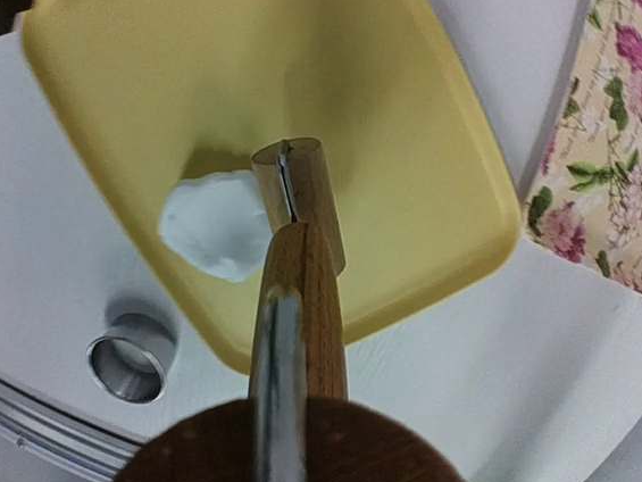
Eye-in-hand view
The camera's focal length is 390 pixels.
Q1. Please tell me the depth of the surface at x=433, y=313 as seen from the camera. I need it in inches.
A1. 10.2 in or so.

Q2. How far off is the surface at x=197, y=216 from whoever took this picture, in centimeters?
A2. Its depth is about 21.2 cm.

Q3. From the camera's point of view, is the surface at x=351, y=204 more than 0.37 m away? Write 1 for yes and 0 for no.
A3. 0

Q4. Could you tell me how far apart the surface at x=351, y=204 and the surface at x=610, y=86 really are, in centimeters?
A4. Estimated: 19.7 cm.

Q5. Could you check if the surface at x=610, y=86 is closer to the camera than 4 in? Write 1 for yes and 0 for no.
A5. 0

